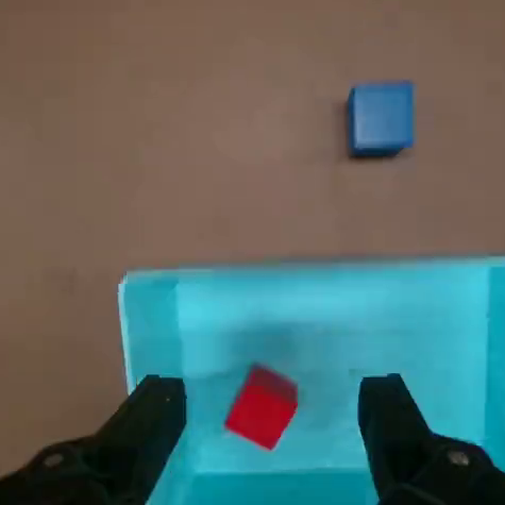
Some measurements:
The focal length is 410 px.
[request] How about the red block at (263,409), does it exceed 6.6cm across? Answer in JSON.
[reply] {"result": false}
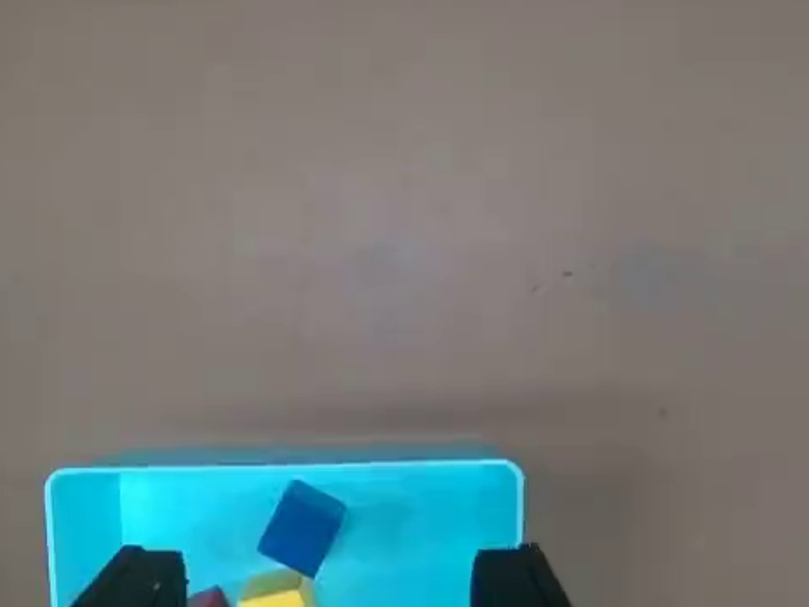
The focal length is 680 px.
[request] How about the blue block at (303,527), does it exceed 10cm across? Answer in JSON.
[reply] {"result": false}
